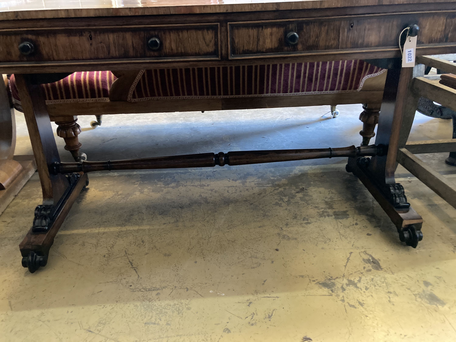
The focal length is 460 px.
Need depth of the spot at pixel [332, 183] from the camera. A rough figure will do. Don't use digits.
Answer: Five feet
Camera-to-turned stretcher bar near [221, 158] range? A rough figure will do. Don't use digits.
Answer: Five feet
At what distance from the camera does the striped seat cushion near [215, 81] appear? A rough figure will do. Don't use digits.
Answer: Five feet
